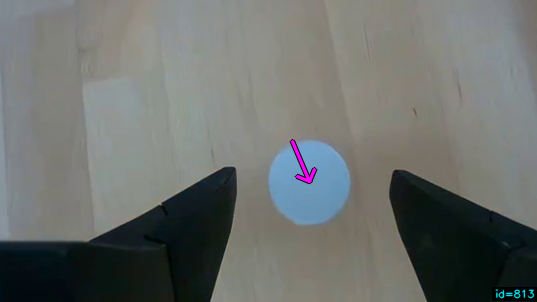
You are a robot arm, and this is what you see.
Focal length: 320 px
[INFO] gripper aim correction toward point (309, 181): left 3 mm / up 6 mm
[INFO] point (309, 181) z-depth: 99 mm
